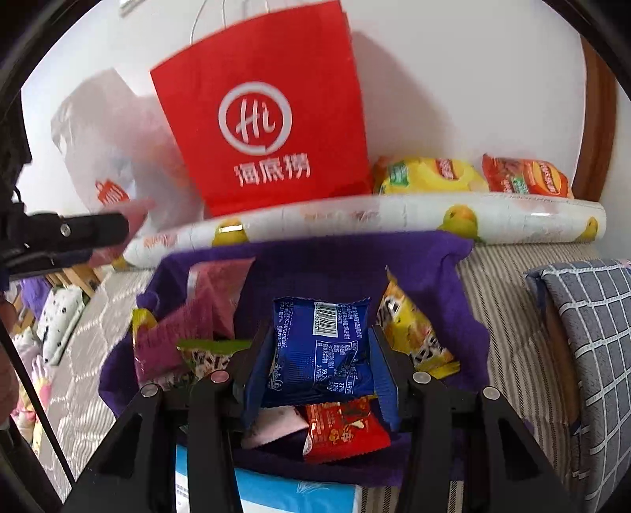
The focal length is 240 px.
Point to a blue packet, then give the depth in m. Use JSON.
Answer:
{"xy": [320, 351], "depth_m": 0.105}

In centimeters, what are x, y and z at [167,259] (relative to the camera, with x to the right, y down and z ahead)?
(-19.8, -1.1, 27.1)

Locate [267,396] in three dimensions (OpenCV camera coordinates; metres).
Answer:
(-0.023, 0.055, 0.093)

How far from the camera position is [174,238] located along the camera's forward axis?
275 millimetres

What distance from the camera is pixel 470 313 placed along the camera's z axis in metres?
0.155

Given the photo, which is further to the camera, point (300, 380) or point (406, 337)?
point (406, 337)

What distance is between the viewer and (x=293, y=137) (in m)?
0.230

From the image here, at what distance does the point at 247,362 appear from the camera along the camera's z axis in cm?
8.5

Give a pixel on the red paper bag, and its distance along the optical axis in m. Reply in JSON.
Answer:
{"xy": [268, 115], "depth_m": 0.211}

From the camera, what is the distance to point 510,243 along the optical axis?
0.742ft

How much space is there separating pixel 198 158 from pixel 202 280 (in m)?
0.164

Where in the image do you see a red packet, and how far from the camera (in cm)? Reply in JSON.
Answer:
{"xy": [343, 430], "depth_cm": 12.7}

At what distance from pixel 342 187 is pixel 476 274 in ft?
0.588

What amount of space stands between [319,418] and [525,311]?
0.705 ft

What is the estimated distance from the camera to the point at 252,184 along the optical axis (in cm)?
28.0

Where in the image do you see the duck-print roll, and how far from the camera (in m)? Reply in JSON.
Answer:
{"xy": [375, 217], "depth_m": 0.230}

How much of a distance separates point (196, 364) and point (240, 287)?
0.378ft

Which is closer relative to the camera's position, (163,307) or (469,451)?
(469,451)

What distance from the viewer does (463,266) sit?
0.231 metres

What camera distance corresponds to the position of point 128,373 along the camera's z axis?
0.583ft

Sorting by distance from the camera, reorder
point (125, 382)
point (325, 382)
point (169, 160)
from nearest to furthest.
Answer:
point (325, 382) < point (125, 382) < point (169, 160)
